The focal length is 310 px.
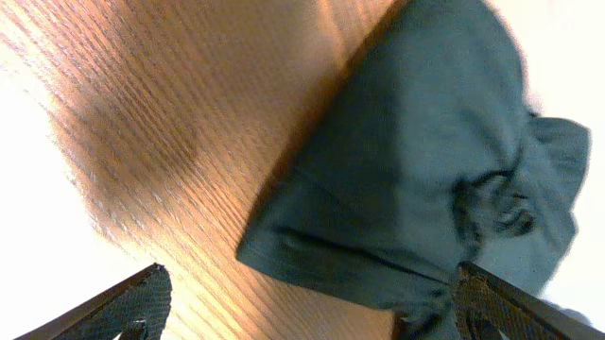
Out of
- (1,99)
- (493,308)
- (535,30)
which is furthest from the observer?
(535,30)

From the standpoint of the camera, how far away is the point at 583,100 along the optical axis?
385 mm

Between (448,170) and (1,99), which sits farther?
(448,170)

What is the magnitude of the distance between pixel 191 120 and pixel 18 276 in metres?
0.08

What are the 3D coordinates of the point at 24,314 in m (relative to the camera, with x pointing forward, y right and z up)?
(0.114, -0.105, -0.054)

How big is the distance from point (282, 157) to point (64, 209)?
0.09 metres

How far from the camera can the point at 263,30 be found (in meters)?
0.14

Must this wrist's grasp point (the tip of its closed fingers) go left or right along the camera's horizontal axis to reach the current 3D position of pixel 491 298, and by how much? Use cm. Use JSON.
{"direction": "right", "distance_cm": 4.7}

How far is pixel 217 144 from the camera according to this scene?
141mm

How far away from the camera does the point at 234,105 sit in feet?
0.47

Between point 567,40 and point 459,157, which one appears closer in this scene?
point 459,157

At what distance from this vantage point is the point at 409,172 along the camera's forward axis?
0.19m

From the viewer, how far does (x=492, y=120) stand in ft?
0.68

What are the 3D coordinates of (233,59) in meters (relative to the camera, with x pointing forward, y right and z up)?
(0.137, -0.032, 0.050)

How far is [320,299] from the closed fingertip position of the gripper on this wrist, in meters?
0.12

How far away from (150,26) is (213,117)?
0.137 ft

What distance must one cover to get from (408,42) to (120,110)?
151mm

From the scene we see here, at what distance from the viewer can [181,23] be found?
4.82 inches

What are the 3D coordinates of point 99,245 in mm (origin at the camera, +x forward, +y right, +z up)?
(123, -83, -30)

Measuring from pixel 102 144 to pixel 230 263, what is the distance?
81 mm

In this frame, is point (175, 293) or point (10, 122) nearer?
point (10, 122)

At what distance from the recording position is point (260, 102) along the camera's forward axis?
148mm

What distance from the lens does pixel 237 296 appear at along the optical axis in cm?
16.3

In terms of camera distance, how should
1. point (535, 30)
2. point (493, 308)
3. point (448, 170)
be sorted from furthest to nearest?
point (535, 30) > point (448, 170) > point (493, 308)

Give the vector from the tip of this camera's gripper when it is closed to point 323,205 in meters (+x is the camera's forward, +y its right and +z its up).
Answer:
(0.077, 0.012, 0.014)

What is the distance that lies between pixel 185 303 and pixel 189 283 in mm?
10

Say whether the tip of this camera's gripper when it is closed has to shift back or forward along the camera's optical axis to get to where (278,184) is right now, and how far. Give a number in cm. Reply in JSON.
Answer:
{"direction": "forward", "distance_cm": 6.8}
